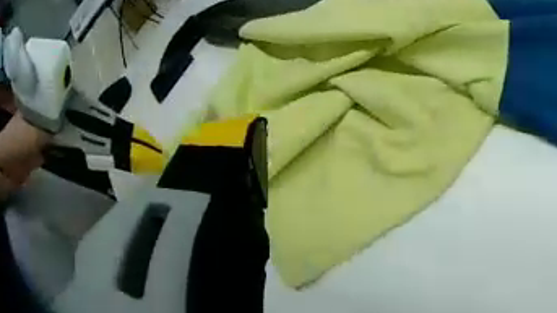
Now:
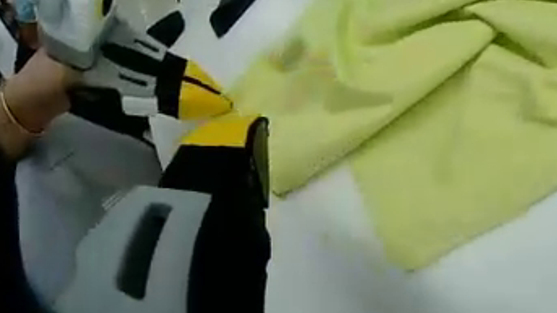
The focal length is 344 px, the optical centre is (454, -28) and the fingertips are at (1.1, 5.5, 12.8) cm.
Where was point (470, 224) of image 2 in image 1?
[336, 253]
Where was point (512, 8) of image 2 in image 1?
[365, 80]
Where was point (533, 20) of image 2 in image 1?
[377, 90]
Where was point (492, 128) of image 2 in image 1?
[350, 178]
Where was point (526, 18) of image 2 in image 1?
[373, 89]
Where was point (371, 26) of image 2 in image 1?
[265, 94]
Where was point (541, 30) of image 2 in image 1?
[383, 99]
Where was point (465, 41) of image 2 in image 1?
[329, 108]
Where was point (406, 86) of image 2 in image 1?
[285, 146]
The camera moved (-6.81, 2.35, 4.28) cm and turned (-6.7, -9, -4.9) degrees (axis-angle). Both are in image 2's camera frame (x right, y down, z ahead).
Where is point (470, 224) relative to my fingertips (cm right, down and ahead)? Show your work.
In image 1: (336, 253)
Lens distortion: too large to triangulate
Depth by eye: about 13.2 cm
Right of the camera: about 0.8 cm
Down from the camera: about 12.1 cm
Offset = (right, down, depth) - fingertips = (0.8, 12.1, 13.2) - (1.1, 5.5, 12.8) = (-0.3, 6.6, 0.4) cm
Between the fingers? no
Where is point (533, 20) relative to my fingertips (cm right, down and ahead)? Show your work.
In image 1: (377, 90)
Lens distortion: small
Without the rotation = (377, 90) rotated by (6.7, 9, 4.9) degrees = (426, 40)
Shift in x = 426 - 533 = -107 px
Pixels from centre = 426 - 454 = -28 px
Depth = (focal length * move right - pixels from centre * move ahead) / shift = (344 * (-6.81) - (-28) * 4.28) / (-107) = (-2342.64 - (-119.84)) / (-107) = -2222.8 / (-107) = 20.8 cm
Right of the camera: about 4.9 cm
Down from the camera: about 3.0 cm
Offset = (right, down, depth) - fingertips = (4.9, 3.0, 20.8) - (1.1, 5.5, 12.8) = (3.8, -2.5, 8.0) cm
Between the fingers? no
